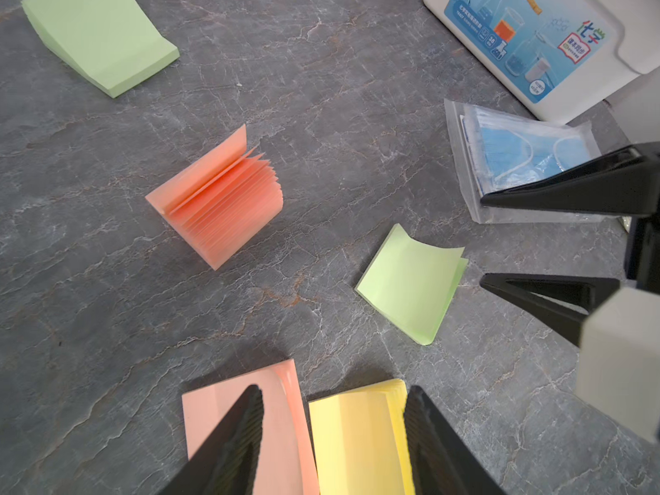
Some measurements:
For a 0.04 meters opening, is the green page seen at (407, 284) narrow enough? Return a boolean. False
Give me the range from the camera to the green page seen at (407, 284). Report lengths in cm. 25.7 centimeters.
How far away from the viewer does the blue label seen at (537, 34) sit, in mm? 342 millimeters.
